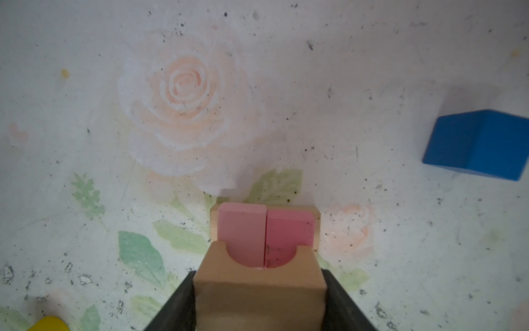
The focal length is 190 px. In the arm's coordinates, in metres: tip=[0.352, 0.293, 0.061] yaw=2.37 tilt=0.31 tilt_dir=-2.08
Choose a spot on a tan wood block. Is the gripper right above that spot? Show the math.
Tan wood block: pixel (259, 298)
Spot straight below the gripper: (257, 281)
Offset right in the picture ≈ 0.003 m
Offset up in the picture ≈ 0.008 m (measured in the arm's xy plane; from this camera angle, the point appears below the landing spot)
Picture right, in the arm's axes = (cos(yaw), sin(yaw)) = (cos(2.37), sin(2.37)) = (-0.717, 0.697)
Picture up, in the arm's axes = (-sin(yaw), cos(yaw)) = (-0.697, -0.717)
Move = offset right × picture right + offset up × picture up = 0.003 × (-0.717, 0.697) + 0.008 × (-0.697, -0.717) = (-0.008, -0.004) m
Goal = tip + move = (0.352, 0.293) + (-0.008, -0.004) = (0.344, 0.289) m
Distance to move = √((-0.008)² + (-0.004)²) = 0.009 m
Lined up (within 0.02 m)? 0.009 < 0.02, so yes
